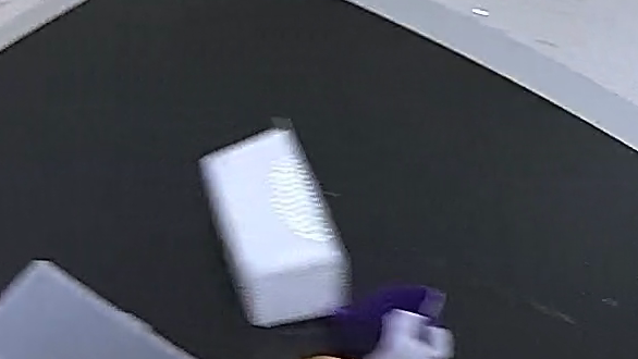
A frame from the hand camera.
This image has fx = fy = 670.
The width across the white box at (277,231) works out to 4 centimetres.
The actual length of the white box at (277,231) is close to 8 centimetres.
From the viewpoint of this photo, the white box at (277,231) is 25 centimetres away.
